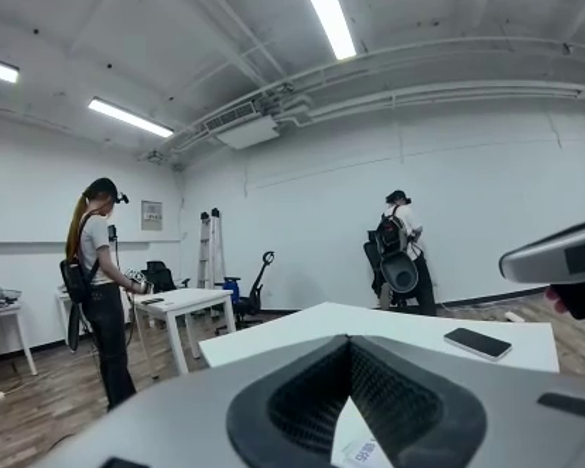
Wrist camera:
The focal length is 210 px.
Which is closest to the camera between the spot at (266, 270) and the spot at (464, 180)? -> spot at (464, 180)
Does the camera see the spot at (312, 197) at a greater distance than the spot at (163, 161)? Write 1 for yes and 0 for no. -> 0
In the actual world, the spot at (257, 180) is how far from the spot at (266, 270) (meters)? -> 1.51
From this vantage point, how far off is the spot at (403, 191) (meters)? -> 2.31
Estimate the camera's range to the spot at (257, 180). Give it in meters. -> 3.62
For this image, determine the depth of the spot at (194, 136). Give it in meters. -> 3.47
